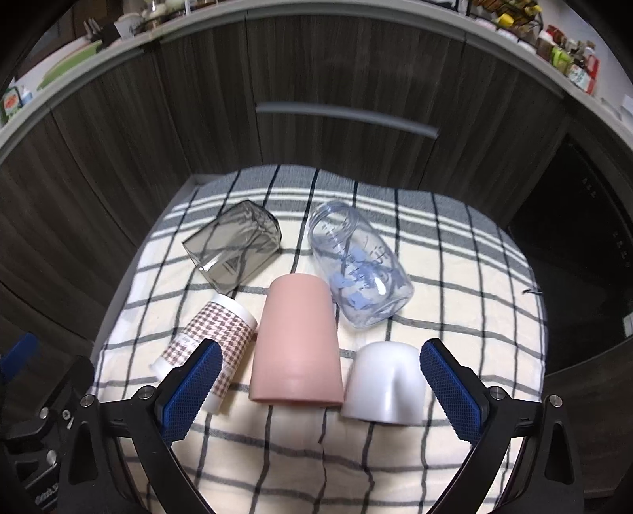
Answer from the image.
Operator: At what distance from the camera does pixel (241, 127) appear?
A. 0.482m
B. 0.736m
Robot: B
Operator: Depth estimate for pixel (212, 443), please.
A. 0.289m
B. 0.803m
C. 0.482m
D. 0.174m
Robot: D
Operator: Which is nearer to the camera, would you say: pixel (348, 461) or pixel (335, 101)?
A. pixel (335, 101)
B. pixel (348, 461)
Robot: B
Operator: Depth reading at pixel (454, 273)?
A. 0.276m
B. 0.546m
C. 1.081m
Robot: A
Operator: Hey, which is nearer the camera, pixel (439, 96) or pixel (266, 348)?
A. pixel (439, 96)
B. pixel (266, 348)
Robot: B
